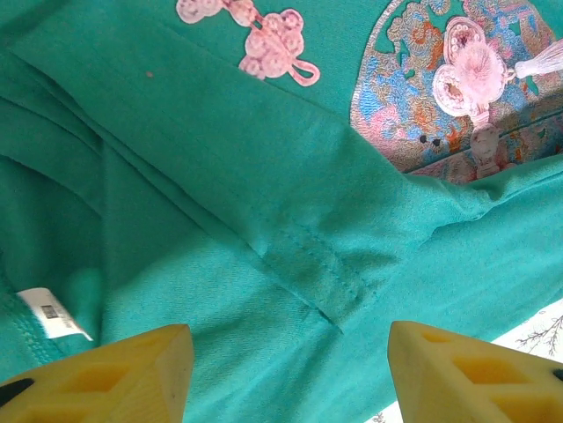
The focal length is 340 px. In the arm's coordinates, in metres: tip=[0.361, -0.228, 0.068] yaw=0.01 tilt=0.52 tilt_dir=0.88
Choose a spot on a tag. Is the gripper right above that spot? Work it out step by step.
Tag: at (57, 323)
Spot straight below the gripper: (253, 294)
Gap right in the picture ≈ -0.067 m
Gap up in the picture ≈ -0.002 m
Picture right, in the arm's axes = (cos(yaw), sin(yaw)) = (cos(0.01), sin(0.01)) = (1.000, 0.010)
Picture up, in the arm's axes = (-sin(yaw), cos(yaw)) = (-0.010, 1.000)
Move = gap right × picture right + gap up × picture up = -0.067 × (1.000, 0.010) + (-0.002) × (-0.010, 1.000) = (-0.067, -0.003) m
Goal = tip + move = (0.361, -0.228) + (-0.067, -0.003) = (0.294, -0.231) m
Length of the move = √((-0.067)² + (-0.003)²) = 0.067 m
Lined up (within 0.02 m)? 0.067 ≥ 0.02, so no
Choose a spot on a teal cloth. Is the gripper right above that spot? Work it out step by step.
Teal cloth: at (204, 196)
Spot straight below the gripper: (253, 294)
Gap right in the picture ≈ -0.018 m
Gap up in the picture ≈ 0.038 m
Picture right, in the arm's axes = (cos(yaw), sin(yaw)) = (cos(0.01), sin(0.01)) = (1.000, 0.010)
Picture up, in the arm's axes = (-sin(yaw), cos(yaw)) = (-0.010, 1.000)
Move = gap right × picture right + gap up × picture up = -0.018 × (1.000, 0.010) + 0.038 × (-0.010, 1.000) = (-0.018, 0.038) m
Goal = tip + move = (0.361, -0.228) + (-0.018, 0.038) = (0.343, -0.190) m
Length of the move = √((-0.018)² + 0.038²) = 0.042 m
Lined up (within 0.02 m)? 0.042 ≥ 0.02, so no
